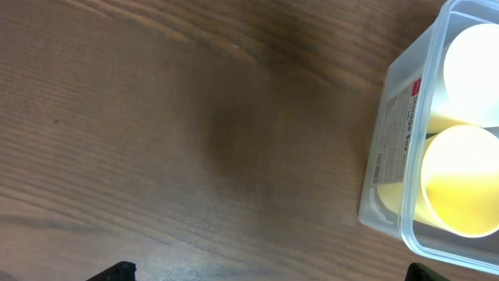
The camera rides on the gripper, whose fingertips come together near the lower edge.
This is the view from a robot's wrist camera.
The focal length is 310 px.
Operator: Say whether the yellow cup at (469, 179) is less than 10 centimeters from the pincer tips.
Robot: No.
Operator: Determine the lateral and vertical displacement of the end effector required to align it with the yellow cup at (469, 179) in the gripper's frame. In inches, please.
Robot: right: 6.3, down: 1.6
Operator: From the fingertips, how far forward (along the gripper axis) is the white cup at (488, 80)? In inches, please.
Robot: 6.3
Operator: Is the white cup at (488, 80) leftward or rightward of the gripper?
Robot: right
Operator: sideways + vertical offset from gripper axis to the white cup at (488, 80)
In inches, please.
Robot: right: 6.4, up: 1.3
